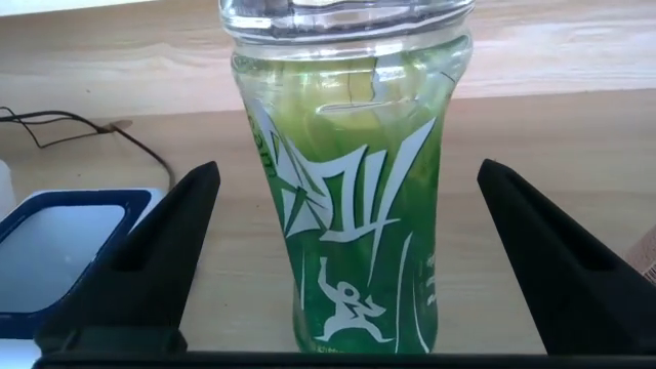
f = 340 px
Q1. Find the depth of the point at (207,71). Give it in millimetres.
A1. 426 millimetres

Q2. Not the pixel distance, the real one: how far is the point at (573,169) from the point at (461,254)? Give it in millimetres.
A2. 152 millimetres

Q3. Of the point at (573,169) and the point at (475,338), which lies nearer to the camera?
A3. the point at (475,338)

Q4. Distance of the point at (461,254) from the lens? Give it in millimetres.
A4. 207 millimetres

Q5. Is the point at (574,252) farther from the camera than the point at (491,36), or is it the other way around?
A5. the point at (491,36)

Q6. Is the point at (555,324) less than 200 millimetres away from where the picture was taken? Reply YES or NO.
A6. YES

